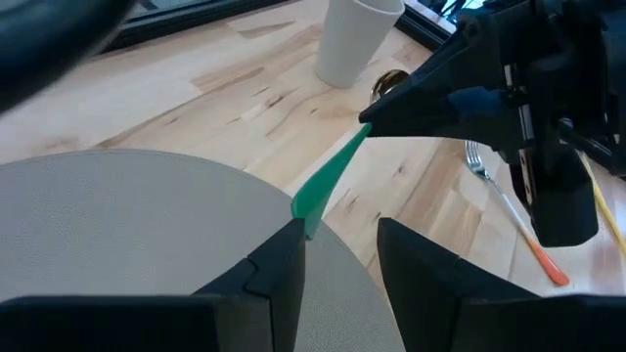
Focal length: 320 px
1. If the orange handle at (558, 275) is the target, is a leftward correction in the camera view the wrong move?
yes
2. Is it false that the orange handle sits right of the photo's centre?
no
